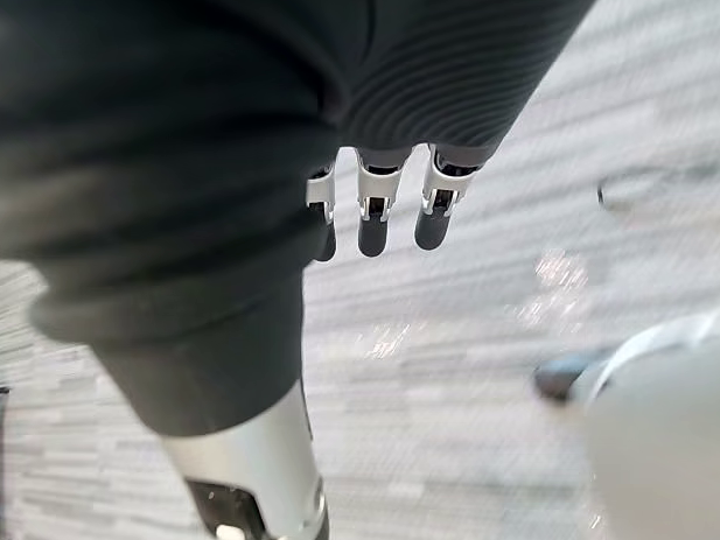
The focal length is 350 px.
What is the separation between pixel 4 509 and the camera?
3.603 feet

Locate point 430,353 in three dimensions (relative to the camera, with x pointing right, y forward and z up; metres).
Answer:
(0.114, 0.571, -0.136)

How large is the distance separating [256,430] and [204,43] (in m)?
0.063

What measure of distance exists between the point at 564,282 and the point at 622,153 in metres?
0.194

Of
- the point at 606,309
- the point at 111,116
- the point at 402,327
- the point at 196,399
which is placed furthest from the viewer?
the point at 402,327

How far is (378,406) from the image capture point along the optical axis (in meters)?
0.595

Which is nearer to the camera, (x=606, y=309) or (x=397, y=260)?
(x=606, y=309)

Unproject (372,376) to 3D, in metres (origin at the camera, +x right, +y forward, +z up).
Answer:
(0.023, 0.605, -0.184)

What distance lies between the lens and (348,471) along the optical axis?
0.603 meters

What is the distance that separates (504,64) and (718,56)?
0.647 meters

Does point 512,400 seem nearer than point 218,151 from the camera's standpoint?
No

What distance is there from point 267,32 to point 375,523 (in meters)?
0.697

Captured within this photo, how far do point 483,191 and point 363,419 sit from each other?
42.7cm

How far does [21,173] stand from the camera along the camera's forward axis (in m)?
0.039

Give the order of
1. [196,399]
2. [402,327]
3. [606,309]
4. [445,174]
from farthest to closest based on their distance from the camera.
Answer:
[402,327] → [606,309] → [445,174] → [196,399]

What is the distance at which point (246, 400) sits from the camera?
0.064 m

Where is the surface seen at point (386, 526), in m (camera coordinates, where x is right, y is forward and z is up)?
(0.044, 0.567, -0.421)

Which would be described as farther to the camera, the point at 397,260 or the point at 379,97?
the point at 397,260

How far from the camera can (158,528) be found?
786 mm

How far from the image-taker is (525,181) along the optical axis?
0.548 metres

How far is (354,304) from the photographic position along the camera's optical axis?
635 mm

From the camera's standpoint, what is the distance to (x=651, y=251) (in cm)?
47.6
